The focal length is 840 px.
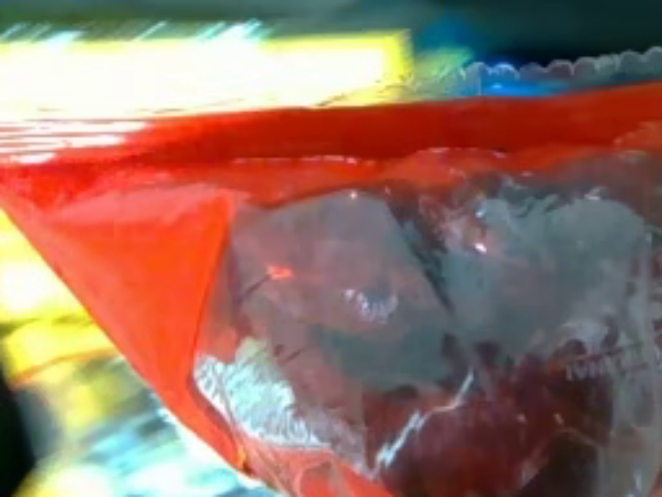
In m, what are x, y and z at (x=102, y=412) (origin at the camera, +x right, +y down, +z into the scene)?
(-0.054, 0.040, 0.215)

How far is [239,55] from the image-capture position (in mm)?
205

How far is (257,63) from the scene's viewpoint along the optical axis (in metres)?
0.205

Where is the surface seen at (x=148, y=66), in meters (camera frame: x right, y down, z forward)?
(-0.041, -0.043, 0.209)

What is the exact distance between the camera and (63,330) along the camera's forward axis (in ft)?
0.718

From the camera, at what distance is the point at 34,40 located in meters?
0.217

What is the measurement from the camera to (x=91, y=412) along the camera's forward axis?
21.6cm

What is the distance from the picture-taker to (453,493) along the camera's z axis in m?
0.079

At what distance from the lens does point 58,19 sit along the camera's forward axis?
215 mm

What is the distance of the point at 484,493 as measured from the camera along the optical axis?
0.258 feet

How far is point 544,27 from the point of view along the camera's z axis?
225 mm
